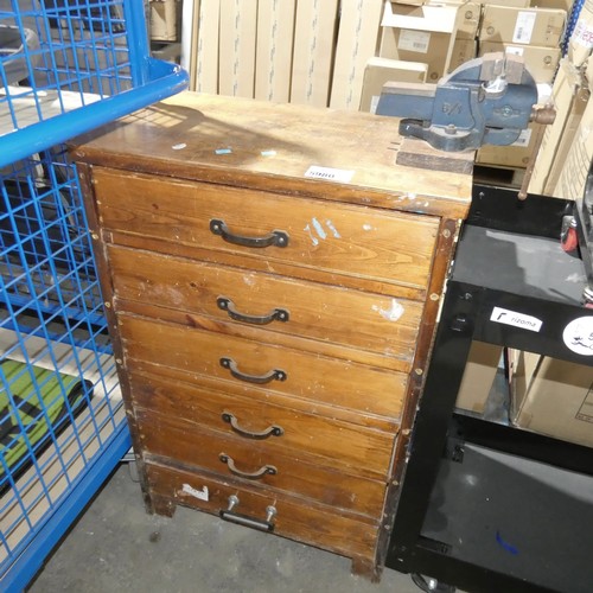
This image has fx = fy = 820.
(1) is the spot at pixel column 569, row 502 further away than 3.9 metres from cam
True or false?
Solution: false
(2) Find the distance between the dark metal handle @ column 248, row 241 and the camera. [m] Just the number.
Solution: 1.37
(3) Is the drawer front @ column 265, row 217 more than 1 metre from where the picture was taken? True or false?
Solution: true
